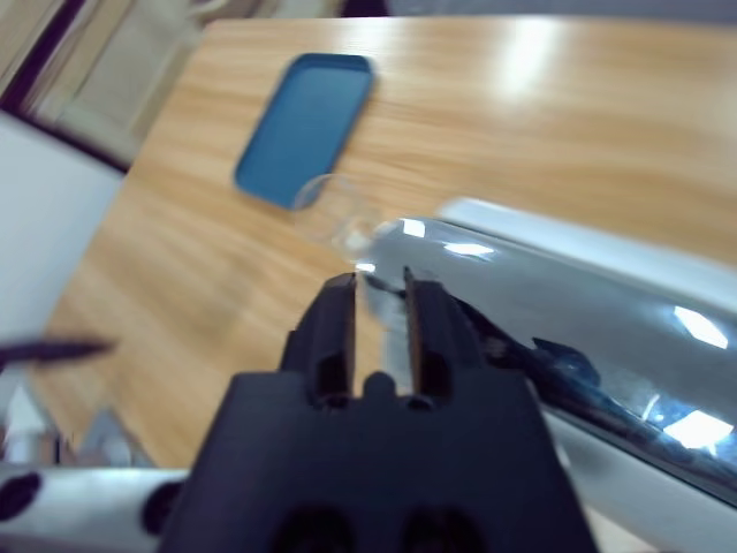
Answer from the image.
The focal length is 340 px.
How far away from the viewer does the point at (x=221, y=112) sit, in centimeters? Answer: 59 centimeters.
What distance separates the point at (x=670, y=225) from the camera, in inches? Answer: 12 inches.
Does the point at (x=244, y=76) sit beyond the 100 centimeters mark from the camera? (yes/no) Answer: No.
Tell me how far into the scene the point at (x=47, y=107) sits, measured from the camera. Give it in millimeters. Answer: 669 millimeters.
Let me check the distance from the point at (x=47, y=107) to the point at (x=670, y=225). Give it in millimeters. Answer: 1051 millimeters.
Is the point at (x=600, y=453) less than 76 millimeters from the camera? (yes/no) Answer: No.
